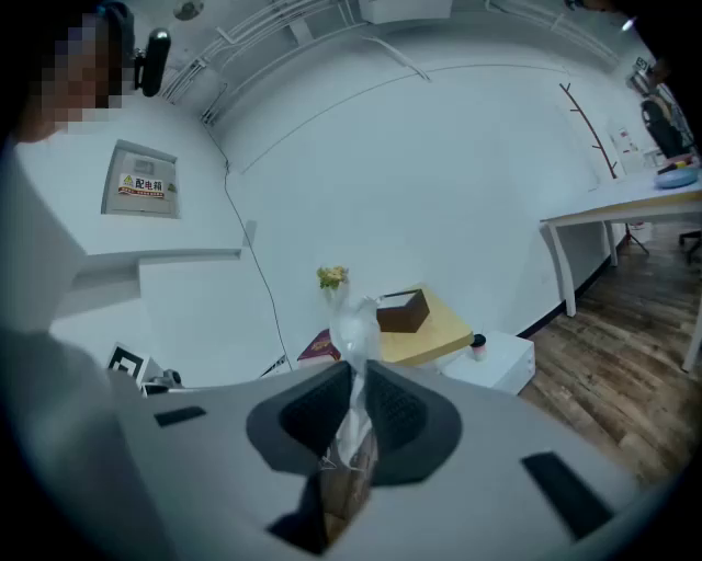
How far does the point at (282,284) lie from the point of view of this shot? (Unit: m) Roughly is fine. About 1.12 m from the camera.
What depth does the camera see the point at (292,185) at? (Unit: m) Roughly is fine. Looks like 1.02 m.
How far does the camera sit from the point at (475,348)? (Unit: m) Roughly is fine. Roughly 0.67 m from the viewpoint.
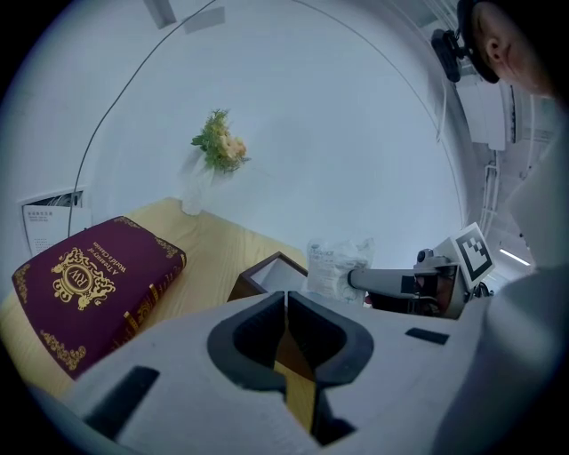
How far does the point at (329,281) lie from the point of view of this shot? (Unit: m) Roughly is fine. About 0.15 m from the camera.
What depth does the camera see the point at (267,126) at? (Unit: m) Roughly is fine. Looks like 0.43 m.
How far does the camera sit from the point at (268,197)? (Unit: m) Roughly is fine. Roughly 0.52 m from the viewpoint.
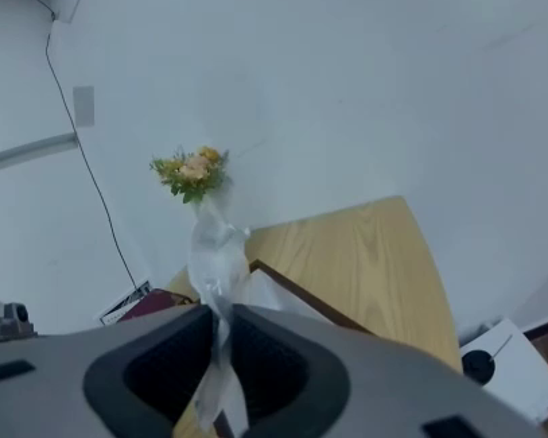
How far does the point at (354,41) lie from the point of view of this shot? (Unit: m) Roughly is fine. About 0.34 m from the camera.
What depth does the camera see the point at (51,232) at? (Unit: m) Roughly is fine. Looks like 0.52 m.
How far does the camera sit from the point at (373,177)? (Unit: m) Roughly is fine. Roughly 0.46 m from the viewpoint.
